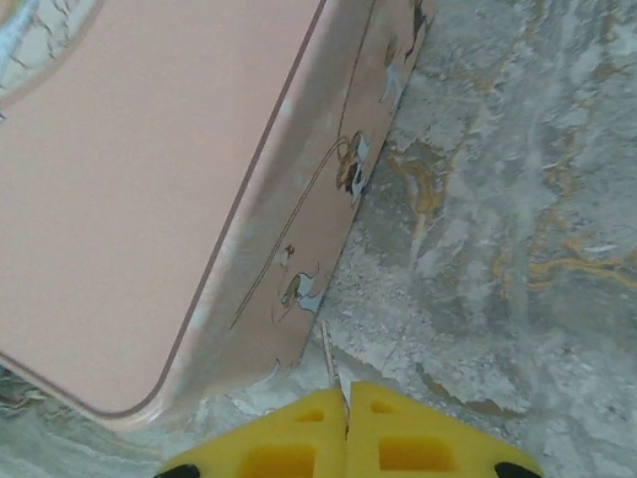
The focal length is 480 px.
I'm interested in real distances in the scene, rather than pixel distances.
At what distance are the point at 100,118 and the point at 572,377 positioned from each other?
16.5 centimetres

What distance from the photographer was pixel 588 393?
158 mm

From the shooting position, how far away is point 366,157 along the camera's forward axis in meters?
0.179

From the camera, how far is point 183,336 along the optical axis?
0.342 feet

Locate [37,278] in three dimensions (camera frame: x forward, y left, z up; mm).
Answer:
(116, 66, -9)

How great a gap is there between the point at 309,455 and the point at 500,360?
0.384ft

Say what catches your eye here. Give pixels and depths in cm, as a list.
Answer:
- key (330, 363): 18.6 cm

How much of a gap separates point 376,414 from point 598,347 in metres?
0.118

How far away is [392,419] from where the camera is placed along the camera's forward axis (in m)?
0.077

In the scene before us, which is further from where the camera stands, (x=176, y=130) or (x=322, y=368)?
(x=322, y=368)

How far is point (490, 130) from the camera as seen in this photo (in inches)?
7.22

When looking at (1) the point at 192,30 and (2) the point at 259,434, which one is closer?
(2) the point at 259,434

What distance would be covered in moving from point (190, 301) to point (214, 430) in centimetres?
11.1

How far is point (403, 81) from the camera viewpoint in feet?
0.615

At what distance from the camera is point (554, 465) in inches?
6.20

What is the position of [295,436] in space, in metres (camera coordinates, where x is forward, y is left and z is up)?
(0.073, 0.003, -0.030)

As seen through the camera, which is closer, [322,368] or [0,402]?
[322,368]

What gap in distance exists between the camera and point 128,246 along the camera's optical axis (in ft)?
0.362
